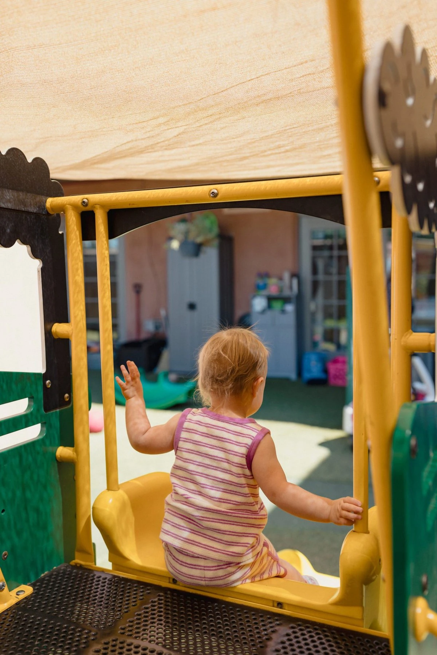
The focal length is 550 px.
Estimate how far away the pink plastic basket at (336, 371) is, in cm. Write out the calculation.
Opposite edges: (337, 355), (337, 386)
True size ≈ 39.5 cm
Size in the image = 386 - 355 = 31 px
Distance from the camera = focal length * true size / size in the image = 550 * 39.5 / 31 = 700.8 cm
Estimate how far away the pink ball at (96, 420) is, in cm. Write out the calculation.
Opposite edges: (95, 408), (96, 433)
True size ≈ 20.3 cm
Size in the image = sqrt((96 - 95)^2 + (433 - 408)^2) = 25 px
Distance from the camera = focal length * true size / size in the image = 550 * 20.3 / 25 = 446.6 cm
